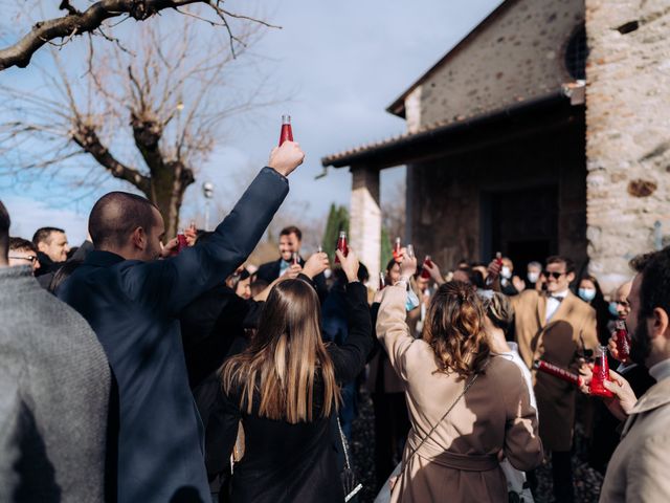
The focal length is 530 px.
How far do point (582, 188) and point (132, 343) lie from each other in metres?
9.28

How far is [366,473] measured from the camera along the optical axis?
477 centimetres

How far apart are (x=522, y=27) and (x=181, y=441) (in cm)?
1126

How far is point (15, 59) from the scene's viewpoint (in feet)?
11.1

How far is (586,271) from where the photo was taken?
22.5ft

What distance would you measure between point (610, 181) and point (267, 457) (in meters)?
5.93

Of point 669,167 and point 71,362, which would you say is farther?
point 669,167

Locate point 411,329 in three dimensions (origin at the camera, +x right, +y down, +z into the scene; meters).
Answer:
(0.71, 0.72, 4.90)

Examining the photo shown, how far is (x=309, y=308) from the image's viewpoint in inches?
85.5

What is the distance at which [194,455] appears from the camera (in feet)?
5.73

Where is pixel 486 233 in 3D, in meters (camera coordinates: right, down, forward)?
(3.19, -0.39, 11.17)

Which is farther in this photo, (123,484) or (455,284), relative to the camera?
(455,284)

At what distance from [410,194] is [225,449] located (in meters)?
10.7

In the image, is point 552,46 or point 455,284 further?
point 552,46

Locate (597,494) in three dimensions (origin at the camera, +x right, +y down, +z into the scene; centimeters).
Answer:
(217, 201, 439)

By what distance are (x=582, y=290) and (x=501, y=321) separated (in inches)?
137

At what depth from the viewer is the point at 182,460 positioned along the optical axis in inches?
67.4

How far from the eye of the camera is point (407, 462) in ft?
7.80

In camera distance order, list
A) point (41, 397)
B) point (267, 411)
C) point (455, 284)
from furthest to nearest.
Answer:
point (455, 284) > point (267, 411) > point (41, 397)

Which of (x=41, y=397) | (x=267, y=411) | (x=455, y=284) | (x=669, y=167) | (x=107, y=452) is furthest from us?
(x=669, y=167)

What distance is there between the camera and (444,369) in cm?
225

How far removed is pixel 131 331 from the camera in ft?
5.53

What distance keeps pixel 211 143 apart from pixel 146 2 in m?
6.49
